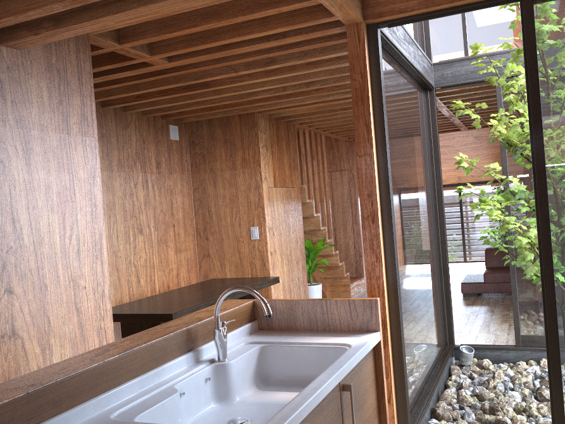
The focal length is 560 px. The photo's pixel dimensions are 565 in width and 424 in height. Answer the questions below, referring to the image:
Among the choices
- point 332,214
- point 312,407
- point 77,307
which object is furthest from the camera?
point 332,214

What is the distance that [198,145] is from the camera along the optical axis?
19.2 feet

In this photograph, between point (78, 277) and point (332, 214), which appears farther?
point (332, 214)

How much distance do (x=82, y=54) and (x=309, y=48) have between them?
134 cm

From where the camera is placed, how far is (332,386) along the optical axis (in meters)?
1.69

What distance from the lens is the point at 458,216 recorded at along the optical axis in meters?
11.0

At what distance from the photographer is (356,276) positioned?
8.70 meters

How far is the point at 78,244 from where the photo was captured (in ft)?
8.80

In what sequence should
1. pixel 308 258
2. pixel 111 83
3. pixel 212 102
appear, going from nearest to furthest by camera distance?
pixel 111 83
pixel 212 102
pixel 308 258

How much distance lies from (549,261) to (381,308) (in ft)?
2.86

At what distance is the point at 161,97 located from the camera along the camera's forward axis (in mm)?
4495

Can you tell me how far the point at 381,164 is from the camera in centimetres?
306

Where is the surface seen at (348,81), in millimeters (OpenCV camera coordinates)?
(527, -1037, 4444)

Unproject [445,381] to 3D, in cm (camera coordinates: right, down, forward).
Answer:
(126, 131, 434)

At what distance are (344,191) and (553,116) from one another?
19.9 feet

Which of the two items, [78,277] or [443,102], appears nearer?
[78,277]

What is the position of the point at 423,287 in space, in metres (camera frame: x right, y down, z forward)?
(1.05, 0.56, 4.14)

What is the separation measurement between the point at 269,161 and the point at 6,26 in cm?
374

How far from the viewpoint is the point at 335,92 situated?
484cm

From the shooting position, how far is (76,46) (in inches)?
109

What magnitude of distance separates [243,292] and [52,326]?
209 centimetres

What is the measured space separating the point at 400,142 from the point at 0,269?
2504mm

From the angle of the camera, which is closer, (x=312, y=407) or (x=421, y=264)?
(x=312, y=407)
